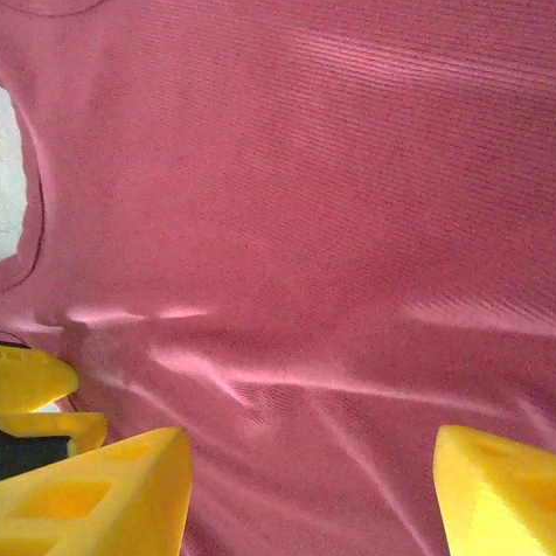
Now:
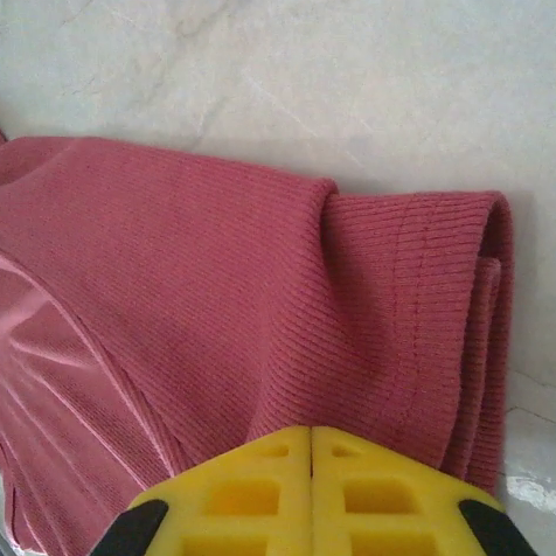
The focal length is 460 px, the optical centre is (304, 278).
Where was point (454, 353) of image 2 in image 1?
out of view
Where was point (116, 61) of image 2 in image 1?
out of view
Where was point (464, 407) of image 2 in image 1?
out of view
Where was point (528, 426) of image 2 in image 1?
out of view
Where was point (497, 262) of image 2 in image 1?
out of view
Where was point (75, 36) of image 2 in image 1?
out of view
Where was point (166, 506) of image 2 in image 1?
on the gripper
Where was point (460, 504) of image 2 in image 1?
on the gripper
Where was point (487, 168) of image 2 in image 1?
out of view
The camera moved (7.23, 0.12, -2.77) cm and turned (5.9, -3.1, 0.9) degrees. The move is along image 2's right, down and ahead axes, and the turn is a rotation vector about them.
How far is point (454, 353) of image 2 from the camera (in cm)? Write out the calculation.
Match in image 1: out of view, so can't triangulate
Depth ≈ 9.6 cm
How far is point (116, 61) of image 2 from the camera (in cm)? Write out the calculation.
Match in image 1: out of view, so can't triangulate
Depth ≈ 18.7 cm
